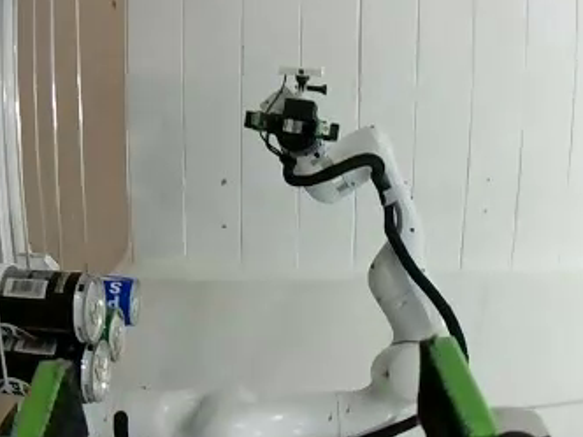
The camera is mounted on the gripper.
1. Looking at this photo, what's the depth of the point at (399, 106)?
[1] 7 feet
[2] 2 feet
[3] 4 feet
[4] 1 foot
1
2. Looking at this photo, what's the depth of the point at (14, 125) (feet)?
2 feet
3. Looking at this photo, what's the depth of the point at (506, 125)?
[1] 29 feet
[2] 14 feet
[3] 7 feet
3
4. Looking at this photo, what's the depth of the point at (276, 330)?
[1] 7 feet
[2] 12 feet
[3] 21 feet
1
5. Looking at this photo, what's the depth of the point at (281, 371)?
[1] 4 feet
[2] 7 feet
2
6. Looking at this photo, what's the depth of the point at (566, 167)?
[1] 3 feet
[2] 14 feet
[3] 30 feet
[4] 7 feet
4
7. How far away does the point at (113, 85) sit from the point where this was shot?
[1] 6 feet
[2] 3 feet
2
